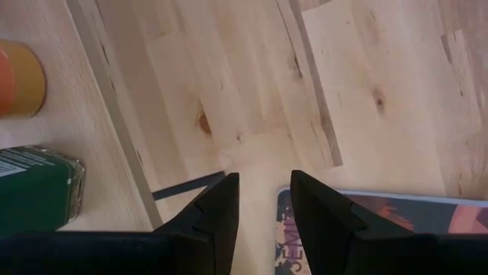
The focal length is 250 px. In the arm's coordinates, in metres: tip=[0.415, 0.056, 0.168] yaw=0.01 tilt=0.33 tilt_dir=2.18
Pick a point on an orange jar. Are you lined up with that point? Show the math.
Orange jar: at (23, 81)
Where the gripper would land: (284, 145)
Offset right in the image ≈ -0.138 m
Offset up in the image ≈ 0.050 m
Image right, in the arm's axes = (cos(yaw), sin(yaw)) = (cos(0.01), sin(0.01)) = (1.000, 0.010)
Image up, in the arm's axes = (-sin(yaw), cos(yaw)) = (-0.010, 1.000)
Move = offset right · image right + offset up · image up = -0.138 · (1.000, 0.010) + 0.050 · (-0.010, 1.000) = (-0.139, 0.049) m
Target = tip + move = (0.415, 0.056) + (-0.139, 0.049) = (0.276, 0.105) m
Distance to move = √((-0.139)² + 0.049²) = 0.147 m
Lined up (within 0.02 m)? 0.147 ≥ 0.02, so no
